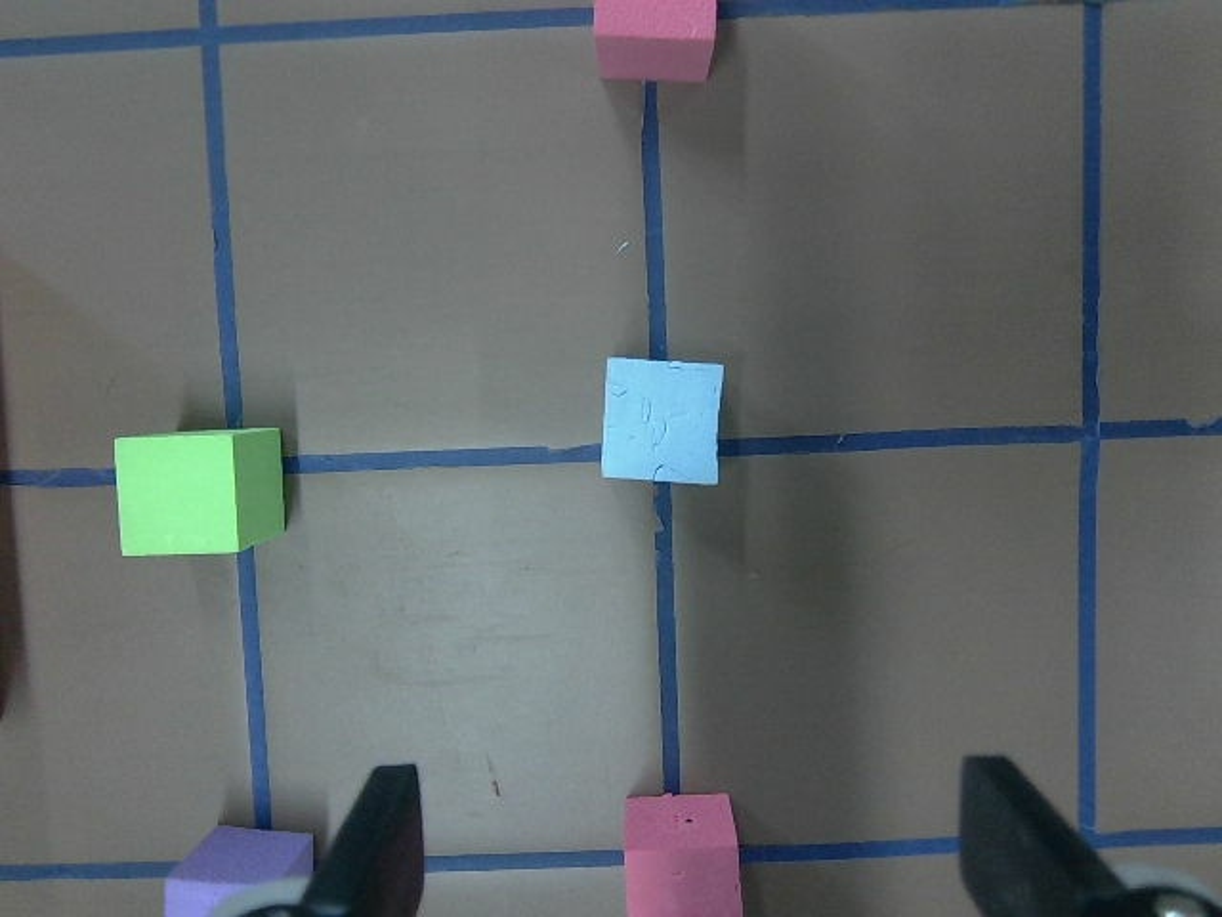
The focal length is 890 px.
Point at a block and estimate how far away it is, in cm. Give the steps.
Pixel: (197, 491)
Endpoints: (196, 431), (203, 552)
Apparent size = √((203 − 196)² + (552 − 431)²) = 121 px
Physical size ≈ 6.2 cm
Depth = focal length × physical size ÷ apparent size = 890 × 6.2 ÷ 121 = 45.6 cm
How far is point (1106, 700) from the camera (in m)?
0.508
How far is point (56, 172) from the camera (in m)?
0.493
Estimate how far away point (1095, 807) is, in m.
0.514
